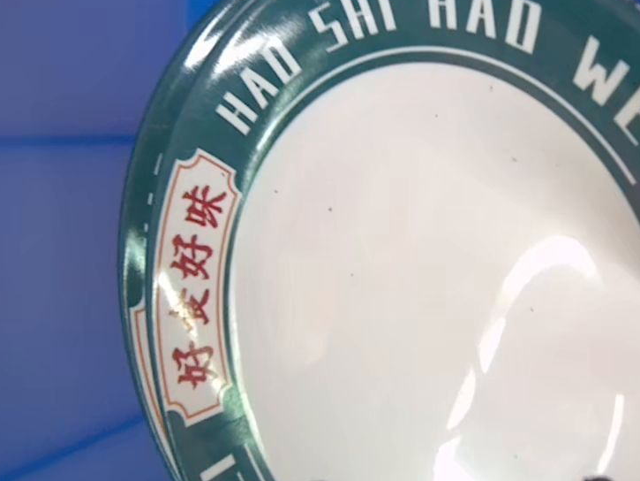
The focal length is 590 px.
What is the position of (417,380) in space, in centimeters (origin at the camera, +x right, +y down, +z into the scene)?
(2.7, 3.4, 15.7)

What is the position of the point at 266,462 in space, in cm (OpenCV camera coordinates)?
(-1.3, 6.1, 19.3)

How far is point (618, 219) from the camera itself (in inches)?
4.57

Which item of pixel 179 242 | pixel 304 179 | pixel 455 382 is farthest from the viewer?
pixel 179 242

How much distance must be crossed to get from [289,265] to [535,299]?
0.247 feet

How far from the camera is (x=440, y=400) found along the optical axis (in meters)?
0.15

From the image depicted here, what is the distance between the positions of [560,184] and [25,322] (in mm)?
168

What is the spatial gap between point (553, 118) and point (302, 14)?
0.07 meters

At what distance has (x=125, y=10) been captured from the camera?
0.21 meters

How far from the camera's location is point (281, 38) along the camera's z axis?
16.3cm

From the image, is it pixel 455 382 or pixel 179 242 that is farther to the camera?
pixel 179 242

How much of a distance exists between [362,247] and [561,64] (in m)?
0.07

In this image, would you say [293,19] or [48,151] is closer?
[293,19]

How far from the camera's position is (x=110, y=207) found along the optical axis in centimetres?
22.1

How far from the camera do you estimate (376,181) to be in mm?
159

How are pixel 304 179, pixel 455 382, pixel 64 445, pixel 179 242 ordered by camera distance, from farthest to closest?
pixel 64 445 > pixel 179 242 > pixel 304 179 > pixel 455 382

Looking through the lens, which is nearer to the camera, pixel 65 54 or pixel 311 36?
pixel 311 36

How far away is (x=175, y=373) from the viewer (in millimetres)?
204

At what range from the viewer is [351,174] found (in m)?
0.16

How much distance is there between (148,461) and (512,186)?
17.6 cm

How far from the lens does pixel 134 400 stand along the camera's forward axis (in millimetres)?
238

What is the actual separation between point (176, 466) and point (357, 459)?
64 mm

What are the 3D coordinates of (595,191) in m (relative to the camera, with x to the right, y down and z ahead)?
(0.060, -0.010, 0.119)
